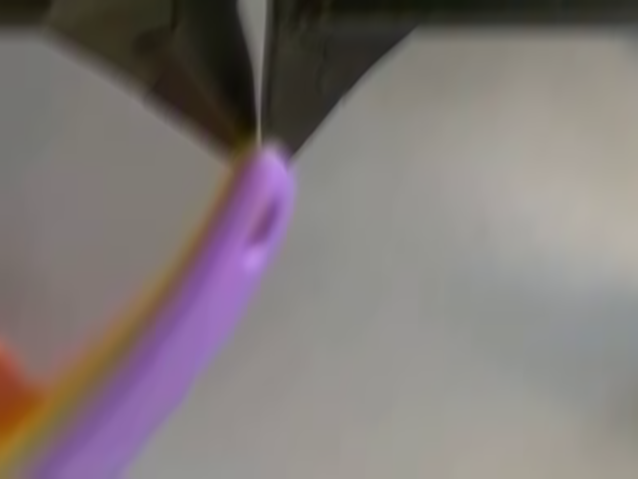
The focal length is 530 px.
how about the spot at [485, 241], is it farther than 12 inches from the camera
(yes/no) No.
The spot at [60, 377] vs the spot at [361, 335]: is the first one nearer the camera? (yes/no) Yes.
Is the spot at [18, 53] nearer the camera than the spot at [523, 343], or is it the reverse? The spot at [18, 53].
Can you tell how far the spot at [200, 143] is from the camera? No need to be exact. About 6 inches.
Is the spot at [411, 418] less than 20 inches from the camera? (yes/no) Yes.
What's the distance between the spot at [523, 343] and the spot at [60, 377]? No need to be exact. About 6 inches.
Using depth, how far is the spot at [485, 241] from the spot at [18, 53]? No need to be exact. About 6 inches.
